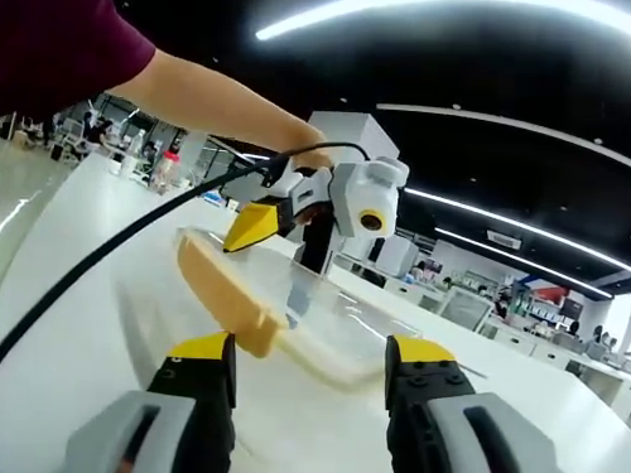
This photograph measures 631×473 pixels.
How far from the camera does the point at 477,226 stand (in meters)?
4.906

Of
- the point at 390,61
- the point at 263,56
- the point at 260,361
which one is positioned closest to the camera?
the point at 260,361

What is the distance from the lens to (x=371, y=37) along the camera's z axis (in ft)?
6.699

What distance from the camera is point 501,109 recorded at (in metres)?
2.077

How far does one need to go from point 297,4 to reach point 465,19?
1.581 metres

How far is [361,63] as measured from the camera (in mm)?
2482

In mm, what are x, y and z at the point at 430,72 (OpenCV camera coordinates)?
(1199, -1665, 2168)

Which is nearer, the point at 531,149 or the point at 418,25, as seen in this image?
the point at 418,25

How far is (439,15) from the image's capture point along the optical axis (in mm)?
1447

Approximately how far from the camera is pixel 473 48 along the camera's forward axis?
1592mm

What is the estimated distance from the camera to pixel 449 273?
520.7 cm

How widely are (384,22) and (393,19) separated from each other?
0.099 m

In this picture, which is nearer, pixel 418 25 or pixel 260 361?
pixel 260 361

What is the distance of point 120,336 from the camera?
13.1 centimetres

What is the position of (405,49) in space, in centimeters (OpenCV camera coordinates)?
(89.9, -181.4, 202.9)

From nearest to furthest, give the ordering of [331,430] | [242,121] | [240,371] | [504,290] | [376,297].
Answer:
1. [331,430]
2. [240,371]
3. [242,121]
4. [376,297]
5. [504,290]

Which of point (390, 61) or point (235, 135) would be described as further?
point (390, 61)

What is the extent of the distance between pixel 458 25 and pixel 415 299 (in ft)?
8.227

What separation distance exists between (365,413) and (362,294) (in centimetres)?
60.0

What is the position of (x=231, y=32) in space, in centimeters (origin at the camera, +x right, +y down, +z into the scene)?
(-105.5, -256.2, 249.8)

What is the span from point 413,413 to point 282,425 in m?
0.113

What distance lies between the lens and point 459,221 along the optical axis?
498.6cm

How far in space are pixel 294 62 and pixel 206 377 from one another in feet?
11.739
